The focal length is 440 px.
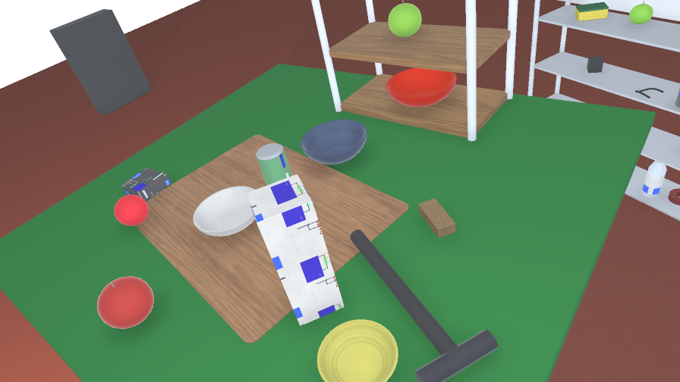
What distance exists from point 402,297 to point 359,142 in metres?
0.456

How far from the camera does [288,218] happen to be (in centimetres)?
54.5

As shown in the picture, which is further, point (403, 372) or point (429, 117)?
point (429, 117)

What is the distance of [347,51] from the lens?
104.9cm

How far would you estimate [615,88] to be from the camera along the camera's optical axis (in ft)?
4.832

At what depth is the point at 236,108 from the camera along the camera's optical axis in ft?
4.331

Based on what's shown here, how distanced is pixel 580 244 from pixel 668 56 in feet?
7.352

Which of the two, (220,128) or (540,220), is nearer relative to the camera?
(540,220)

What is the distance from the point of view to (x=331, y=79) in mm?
1122

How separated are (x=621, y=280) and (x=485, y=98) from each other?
2.484 feet

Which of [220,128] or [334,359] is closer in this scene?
[334,359]

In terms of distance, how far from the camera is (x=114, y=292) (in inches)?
27.13

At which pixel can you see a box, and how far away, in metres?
[436,217], 0.758 metres

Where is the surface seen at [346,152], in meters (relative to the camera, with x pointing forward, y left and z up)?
(0.925, -0.014, 0.081)

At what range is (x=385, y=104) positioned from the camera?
3.702 feet

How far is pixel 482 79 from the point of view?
2486mm

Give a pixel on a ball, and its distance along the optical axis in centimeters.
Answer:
(131, 210), 90.7 centimeters

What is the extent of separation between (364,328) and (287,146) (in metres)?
0.583

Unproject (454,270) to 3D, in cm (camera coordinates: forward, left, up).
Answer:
(69.0, -18.1, -12.6)

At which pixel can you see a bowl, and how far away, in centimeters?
[420, 86], 114.6 centimeters
